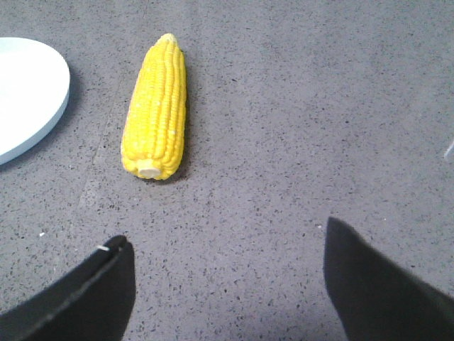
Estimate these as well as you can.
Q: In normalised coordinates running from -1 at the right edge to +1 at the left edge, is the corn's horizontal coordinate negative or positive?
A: positive
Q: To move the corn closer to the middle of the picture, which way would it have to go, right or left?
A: right
